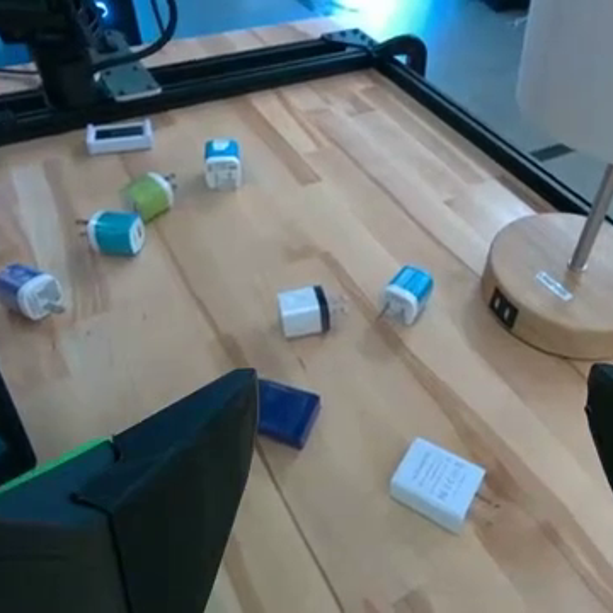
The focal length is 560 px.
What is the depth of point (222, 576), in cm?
30.0
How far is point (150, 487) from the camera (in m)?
0.066
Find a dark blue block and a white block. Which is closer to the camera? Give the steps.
Dark blue block: at (286, 402), depth ≈ 35.8 cm
White block: at (438, 479), depth ≈ 32.3 cm
Compare the depths: 32.3 < 35.8
Answer: white block
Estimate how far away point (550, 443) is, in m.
0.370
